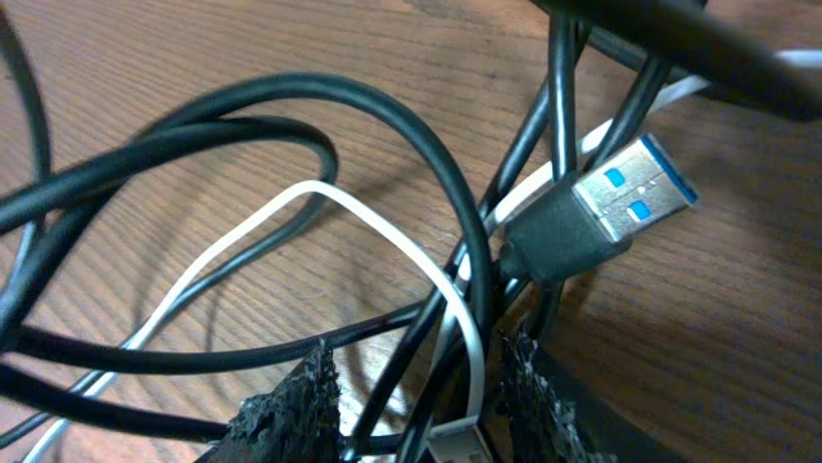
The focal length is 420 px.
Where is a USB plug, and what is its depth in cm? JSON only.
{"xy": [574, 226], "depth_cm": 7.8}
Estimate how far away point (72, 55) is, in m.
0.23
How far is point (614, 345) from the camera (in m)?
0.10
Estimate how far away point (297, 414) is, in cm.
7.2
